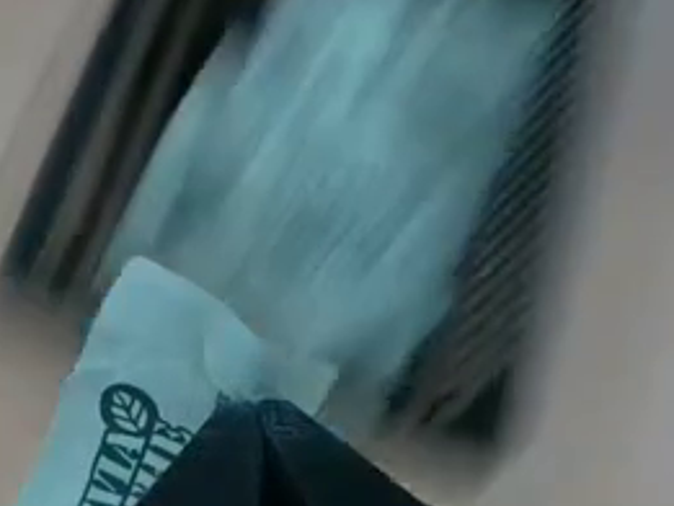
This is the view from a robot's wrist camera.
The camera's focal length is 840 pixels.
**Question:** Range to point (287, 298)?
**Answer:** Close to 20.1 centimeters.

**Question:** Can you tell how far point (592, 445) is from the camera?
**Answer:** 23.5 centimeters from the camera.

**Question:** Ranking point (96, 202) and point (615, 445) by distance from the camera, which comes out farther?
**Answer:** Point (615, 445), it's more distant.

**Question:** Tell me how far into the scene point (187, 176) sits, measured from the camera.
**Answer:** 20.8 centimeters, roughly.

**Question:** Distance of point (600, 484) from the lens?
**Answer:** Its depth is about 23.1 centimeters.

**Question:** Estimate the camera's range to point (182, 151).
**Answer:** Approximately 21.1 centimeters.

